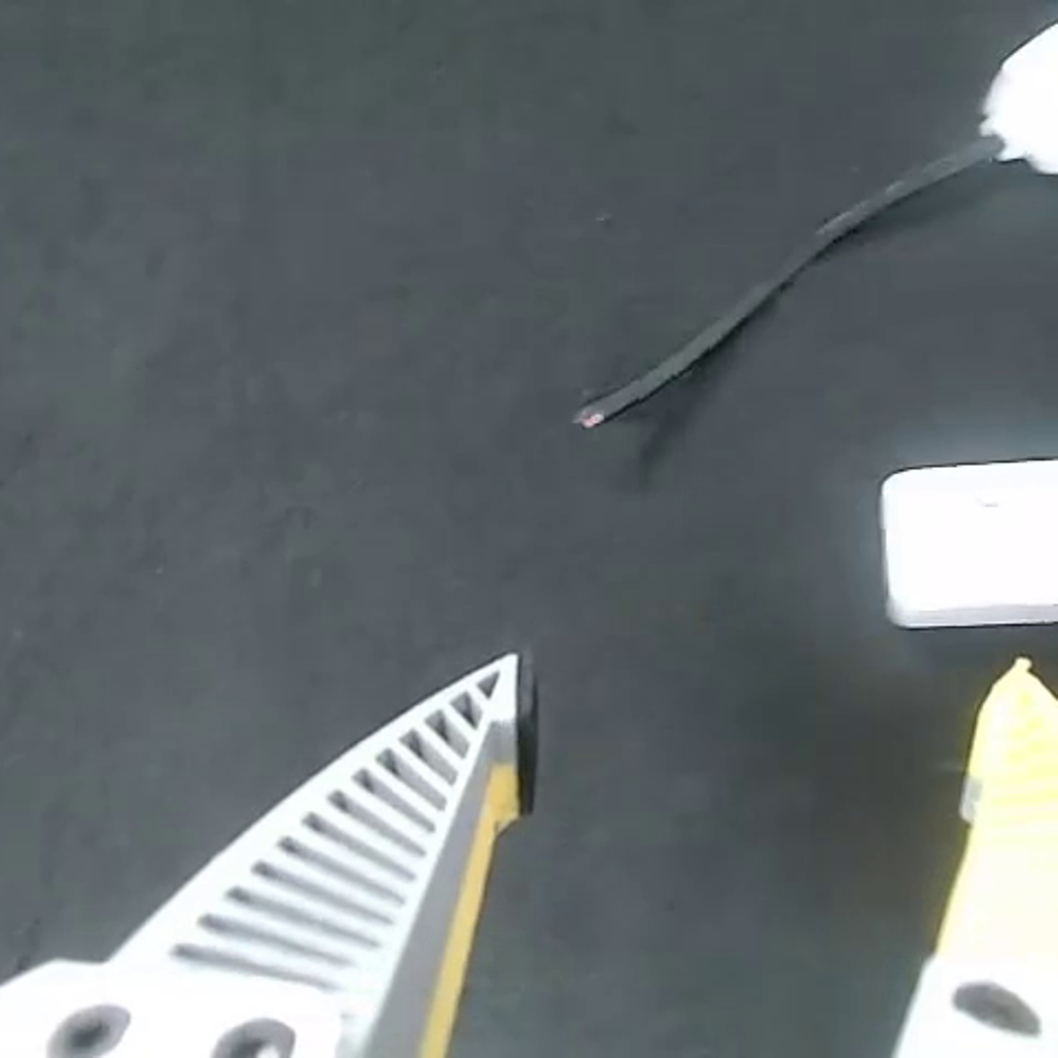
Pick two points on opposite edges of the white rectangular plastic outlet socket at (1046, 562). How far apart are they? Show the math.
Physical span ≈ 3.0 cm
Opposite edges: (1040, 460), (1050, 621)
Apparent span = sqrt((1050 - 1040)^2 + (621 - 460)^2) = 161 px
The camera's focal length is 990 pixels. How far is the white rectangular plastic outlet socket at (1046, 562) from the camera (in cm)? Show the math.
Distance = focal length * physical span / apparent span = 990 * 3.0 / 161 = 18.4 cm
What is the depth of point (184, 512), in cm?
21.7
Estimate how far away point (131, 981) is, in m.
0.075
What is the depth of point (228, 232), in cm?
23.9
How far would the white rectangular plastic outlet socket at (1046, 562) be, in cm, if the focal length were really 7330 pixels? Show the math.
Distance = focal length * physical span / apparent span = 7330 * 3.0 / 161 = 136.6 cm
